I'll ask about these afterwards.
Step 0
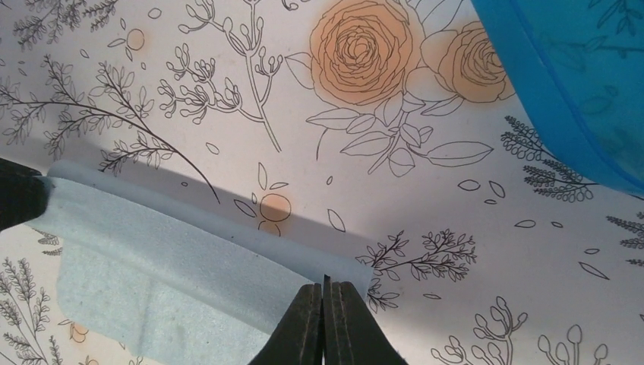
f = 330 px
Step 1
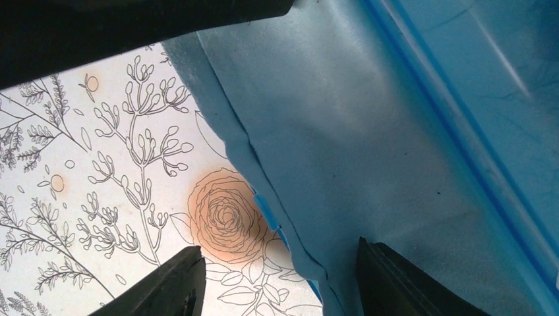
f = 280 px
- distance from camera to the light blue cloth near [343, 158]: 10.0 centimetres.
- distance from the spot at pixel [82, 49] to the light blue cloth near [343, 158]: 7.8 centimetres.
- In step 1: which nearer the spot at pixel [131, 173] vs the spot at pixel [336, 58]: The spot at pixel [336, 58].
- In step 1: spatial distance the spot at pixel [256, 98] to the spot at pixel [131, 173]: 6.9 centimetres.
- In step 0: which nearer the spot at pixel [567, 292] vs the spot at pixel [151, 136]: The spot at pixel [567, 292].
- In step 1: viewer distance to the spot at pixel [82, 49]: 4.7 centimetres.
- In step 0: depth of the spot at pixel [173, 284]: 12.2 centimetres.
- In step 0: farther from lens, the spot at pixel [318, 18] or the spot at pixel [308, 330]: The spot at pixel [318, 18].
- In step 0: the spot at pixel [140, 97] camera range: 13.8 centimetres.
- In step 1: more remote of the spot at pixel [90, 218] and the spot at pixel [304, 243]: The spot at pixel [90, 218].
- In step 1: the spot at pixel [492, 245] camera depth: 8.8 centimetres.
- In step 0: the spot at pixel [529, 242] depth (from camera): 10.5 centimetres.
